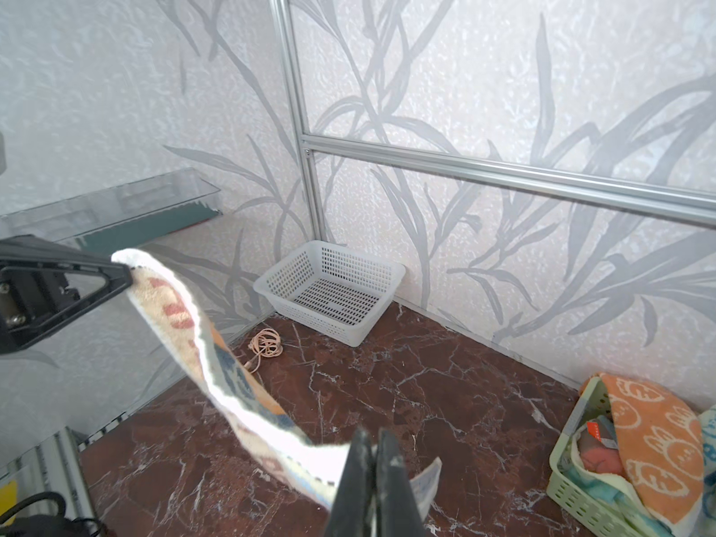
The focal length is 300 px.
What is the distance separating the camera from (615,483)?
14.92 inches

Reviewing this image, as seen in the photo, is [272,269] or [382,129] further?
[272,269]

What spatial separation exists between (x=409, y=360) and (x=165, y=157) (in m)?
0.672

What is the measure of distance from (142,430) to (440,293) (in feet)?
2.369

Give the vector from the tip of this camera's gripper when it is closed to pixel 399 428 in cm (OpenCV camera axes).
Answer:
(7.8, 23.8, 48.7)

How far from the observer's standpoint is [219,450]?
587 millimetres

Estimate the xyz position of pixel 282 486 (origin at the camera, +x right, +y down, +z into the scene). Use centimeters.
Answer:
(-12.9, 35.2, 52.6)

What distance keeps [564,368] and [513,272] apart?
0.760ft

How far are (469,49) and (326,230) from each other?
24.54 inches

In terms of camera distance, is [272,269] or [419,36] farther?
[272,269]

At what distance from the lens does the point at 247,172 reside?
790 millimetres

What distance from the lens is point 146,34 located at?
1.899ft

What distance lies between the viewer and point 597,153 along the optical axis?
1.475 feet

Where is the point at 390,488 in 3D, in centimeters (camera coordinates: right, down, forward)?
(0.8, 4.7, 6.9)

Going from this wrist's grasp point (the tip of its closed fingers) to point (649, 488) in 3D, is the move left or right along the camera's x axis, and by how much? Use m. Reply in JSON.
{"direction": "right", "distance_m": 0.382}

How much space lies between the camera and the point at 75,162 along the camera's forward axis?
0.561m

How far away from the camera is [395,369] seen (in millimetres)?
685

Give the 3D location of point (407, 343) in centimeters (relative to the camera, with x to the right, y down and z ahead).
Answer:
(12.3, 17.3, 74.4)

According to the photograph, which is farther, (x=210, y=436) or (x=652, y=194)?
(x=210, y=436)

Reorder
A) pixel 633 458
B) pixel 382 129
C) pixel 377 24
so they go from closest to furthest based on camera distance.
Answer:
pixel 633 458
pixel 377 24
pixel 382 129

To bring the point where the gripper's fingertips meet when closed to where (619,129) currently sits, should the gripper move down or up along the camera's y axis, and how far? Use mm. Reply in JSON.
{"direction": "up", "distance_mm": 239}

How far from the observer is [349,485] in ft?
0.231

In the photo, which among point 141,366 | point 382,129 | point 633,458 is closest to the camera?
point 633,458

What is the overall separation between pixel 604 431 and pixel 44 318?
69.6 centimetres

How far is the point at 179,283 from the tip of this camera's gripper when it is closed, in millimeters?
171

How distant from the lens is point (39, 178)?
1.751 ft

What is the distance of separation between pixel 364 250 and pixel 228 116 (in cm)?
47.4
